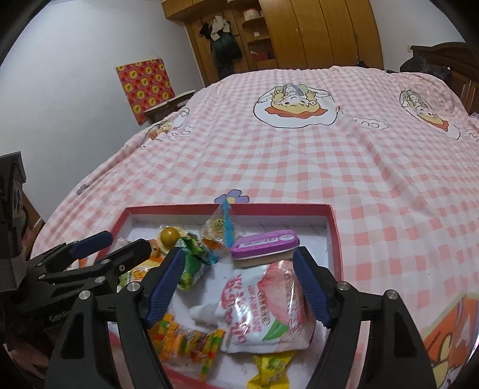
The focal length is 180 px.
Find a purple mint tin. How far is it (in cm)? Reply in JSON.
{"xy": [278, 241], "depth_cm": 14.0}
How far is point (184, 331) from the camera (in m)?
0.118
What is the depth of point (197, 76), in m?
2.712
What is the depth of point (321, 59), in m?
1.753
